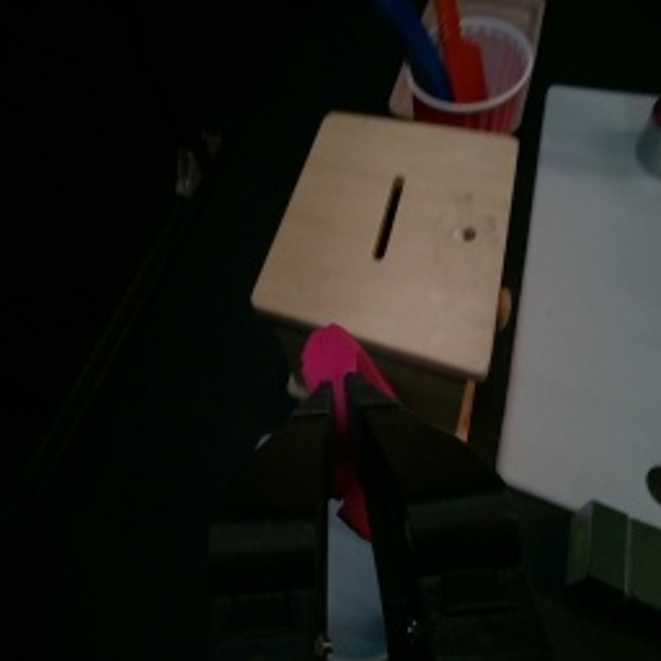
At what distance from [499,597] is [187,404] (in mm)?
330

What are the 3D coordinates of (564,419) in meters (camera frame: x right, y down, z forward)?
(0.177, 0.050, 0.303)

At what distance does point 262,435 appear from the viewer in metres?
0.34

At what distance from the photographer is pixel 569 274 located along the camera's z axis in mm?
344

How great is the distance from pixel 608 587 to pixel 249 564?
0.25m

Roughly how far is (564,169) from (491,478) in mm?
389

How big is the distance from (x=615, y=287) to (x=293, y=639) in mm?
368

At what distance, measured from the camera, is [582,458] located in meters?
0.29

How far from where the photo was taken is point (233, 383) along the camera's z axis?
14.15 inches

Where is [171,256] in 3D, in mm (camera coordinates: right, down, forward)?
(-166, -59, 422)

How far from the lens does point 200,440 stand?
1.130 ft

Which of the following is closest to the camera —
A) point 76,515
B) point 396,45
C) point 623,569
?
point 623,569

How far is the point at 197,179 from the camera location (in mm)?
469

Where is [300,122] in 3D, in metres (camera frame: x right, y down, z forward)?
(-0.035, -0.183, 0.470)

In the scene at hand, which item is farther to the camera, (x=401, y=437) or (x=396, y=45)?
(x=396, y=45)

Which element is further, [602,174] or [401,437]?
[602,174]

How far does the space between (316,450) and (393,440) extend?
18 mm

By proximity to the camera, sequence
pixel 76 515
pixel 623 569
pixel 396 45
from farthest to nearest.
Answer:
pixel 396 45, pixel 76 515, pixel 623 569

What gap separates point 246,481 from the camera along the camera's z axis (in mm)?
82

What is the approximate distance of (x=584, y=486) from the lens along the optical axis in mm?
285

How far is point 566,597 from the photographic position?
10.38 inches

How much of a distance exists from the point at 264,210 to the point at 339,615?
297 mm
